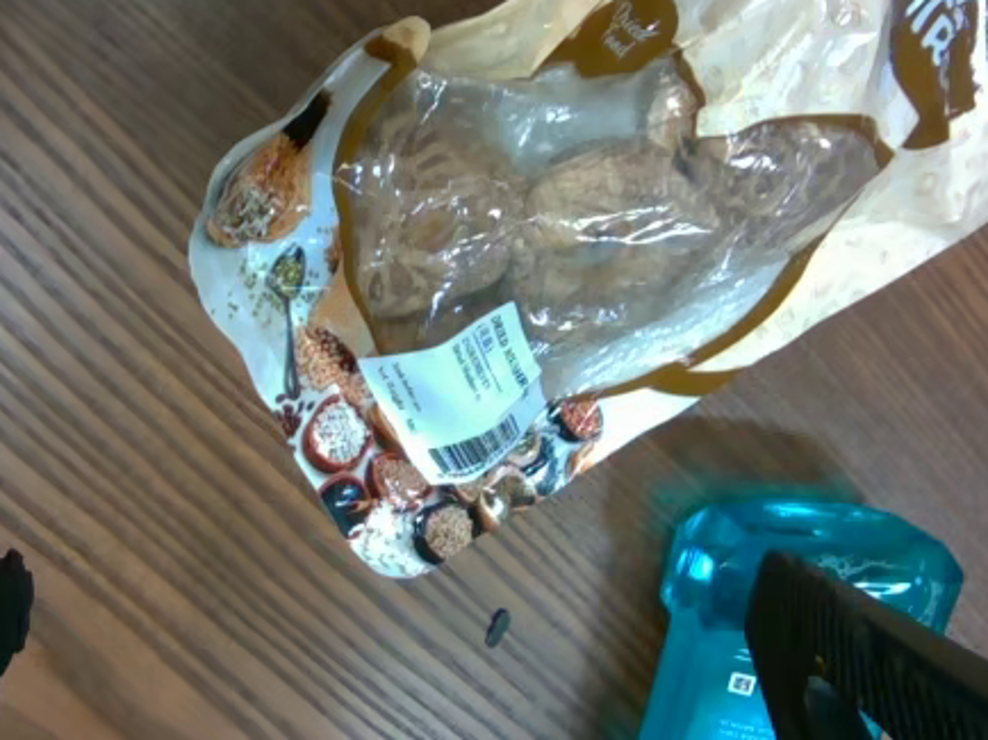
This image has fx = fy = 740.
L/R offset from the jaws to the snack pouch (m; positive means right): 0.044
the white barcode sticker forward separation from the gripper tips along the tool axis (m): 0.076
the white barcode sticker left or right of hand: right
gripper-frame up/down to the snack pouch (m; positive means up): 0.032
